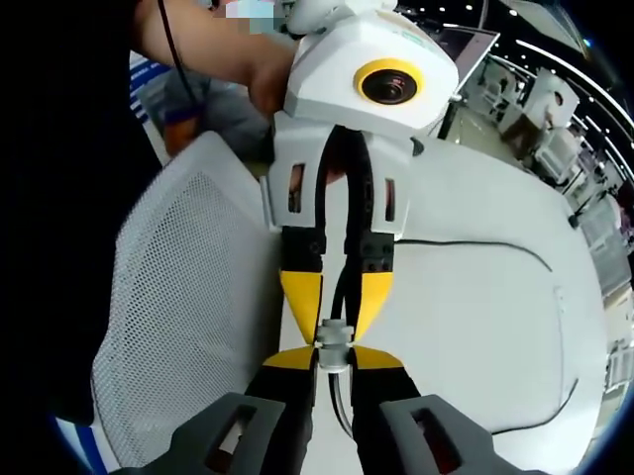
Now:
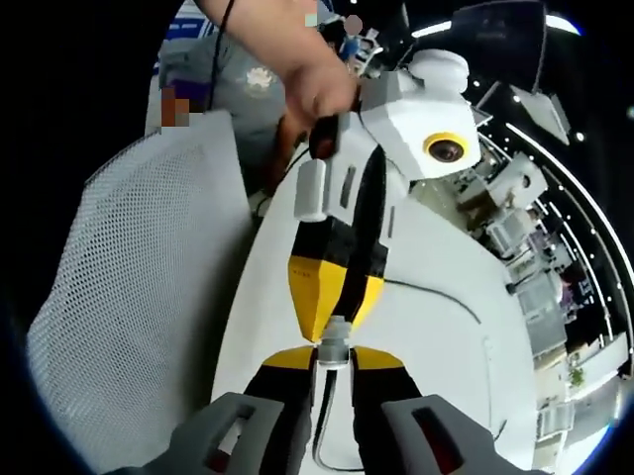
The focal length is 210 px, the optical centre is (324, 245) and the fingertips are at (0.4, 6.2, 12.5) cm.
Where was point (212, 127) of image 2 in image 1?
[205, 150]
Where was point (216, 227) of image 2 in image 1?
[249, 236]
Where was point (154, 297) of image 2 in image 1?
[208, 309]
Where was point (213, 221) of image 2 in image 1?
[243, 232]
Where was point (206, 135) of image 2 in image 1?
[203, 159]
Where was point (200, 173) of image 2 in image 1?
[213, 194]
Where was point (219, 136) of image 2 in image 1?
[215, 155]
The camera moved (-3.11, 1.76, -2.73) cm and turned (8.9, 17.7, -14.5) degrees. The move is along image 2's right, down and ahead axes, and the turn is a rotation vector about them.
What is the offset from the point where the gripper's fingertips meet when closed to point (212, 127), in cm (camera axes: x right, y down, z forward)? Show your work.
In image 1: (205, 150)
Lens distortion: too large to triangulate
Estimated depth ~ 19.2 cm
Right of the camera ~ -13.2 cm
Down from the camera ~ -13.9 cm
From the fingertips = (right, down, depth) - fingertips = (-13.2, -13.9, 19.2) - (0.4, 6.2, 12.5) = (-13.6, -20.1, 6.7) cm
Is that point where the fingertips would close? no
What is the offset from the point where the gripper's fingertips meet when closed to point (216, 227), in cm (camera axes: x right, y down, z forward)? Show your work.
In image 1: (249, 236)
Lens distortion: too large to triangulate
Estimated depth ~ 25.2 cm
Right of the camera ~ -14.4 cm
Down from the camera ~ -2.5 cm
From the fingertips = (right, down, depth) - fingertips = (-14.4, -2.5, 25.2) - (0.4, 6.2, 12.5) = (-14.8, -8.7, 12.7) cm
Is that point where the fingertips would close? no
